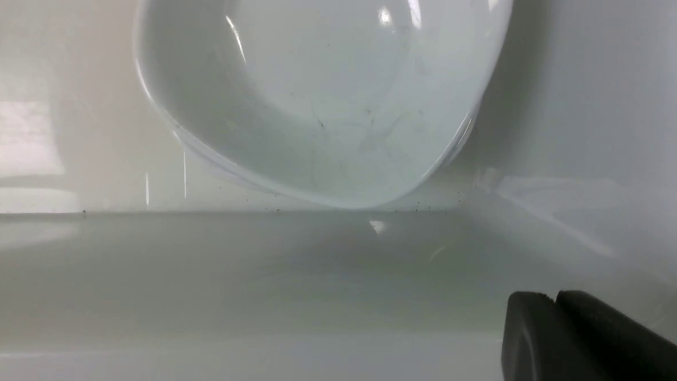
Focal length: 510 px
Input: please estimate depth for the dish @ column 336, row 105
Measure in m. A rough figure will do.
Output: About 0.20 meters
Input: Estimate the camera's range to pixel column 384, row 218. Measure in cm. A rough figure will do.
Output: About 28 centimeters
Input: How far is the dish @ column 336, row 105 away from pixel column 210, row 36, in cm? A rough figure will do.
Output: About 5 centimeters
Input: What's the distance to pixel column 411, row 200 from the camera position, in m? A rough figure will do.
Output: About 0.29 meters
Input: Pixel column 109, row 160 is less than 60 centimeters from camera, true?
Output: Yes
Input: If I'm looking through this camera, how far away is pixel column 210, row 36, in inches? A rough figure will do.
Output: About 8 inches
